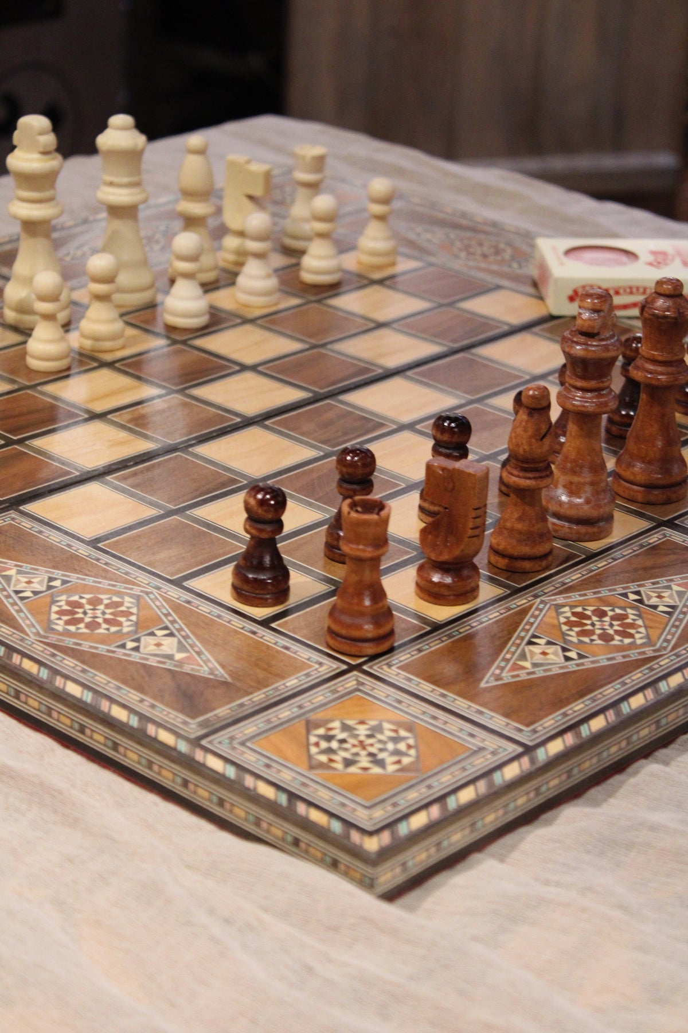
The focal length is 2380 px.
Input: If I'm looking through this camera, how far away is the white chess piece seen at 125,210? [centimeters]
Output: Looks like 87.8 cm.
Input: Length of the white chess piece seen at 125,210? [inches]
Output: 2.8 in or so.
